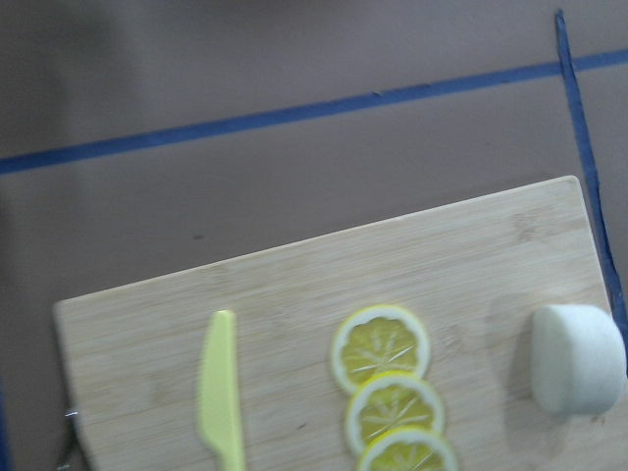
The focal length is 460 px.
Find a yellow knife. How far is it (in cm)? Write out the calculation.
Position in the image: (219, 421)
Opposite edges: (198, 393), (238, 390)
Size in pixels = √((238 − 198)² + (393 − 390)²) = 40 px
True size ≈ 2.3 cm
Depth = focal length × true size ÷ size in pixels = 460 × 2.3 ÷ 40 = 26.4 cm
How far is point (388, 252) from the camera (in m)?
0.282
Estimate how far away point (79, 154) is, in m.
0.285
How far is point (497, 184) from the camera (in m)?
0.304
